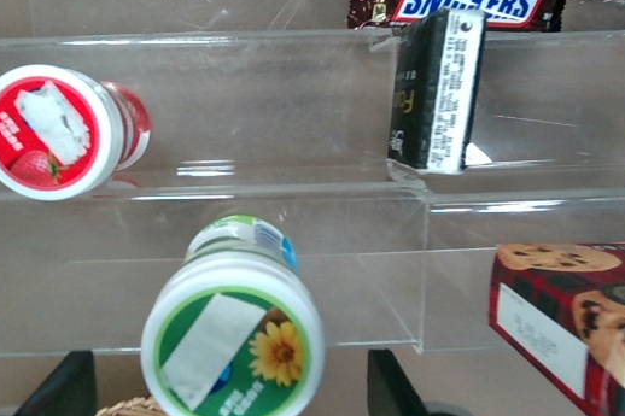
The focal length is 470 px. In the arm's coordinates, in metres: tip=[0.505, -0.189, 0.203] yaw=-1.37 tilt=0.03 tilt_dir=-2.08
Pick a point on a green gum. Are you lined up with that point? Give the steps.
Green gum: at (233, 341)
Going straight down, the gripper lands at: (233, 355)
Gap right in the picture: about 0.001 m
Gap up in the picture: about 0.015 m
Picture right, in the arm's axes = (cos(yaw), sin(yaw)) = (cos(-1.37), sin(-1.37)) = (0.199, -0.980)
Picture up, in the arm's axes = (-sin(yaw), cos(yaw)) = (0.980, 0.199)
Move = gap right * picture right + gap up * picture up = 0.001 * (0.199, -0.980) + 0.015 * (0.980, 0.199) = (0.015, 0.002) m
New position = tip + move = (0.505, -0.189) + (0.015, 0.002) = (0.520, -0.187) m
Distance to move = sqrt(0.015^2 + 0.002^2) = 0.015 m
Lined up (within 0.02 m)? 0.015 < 0.02, so yes
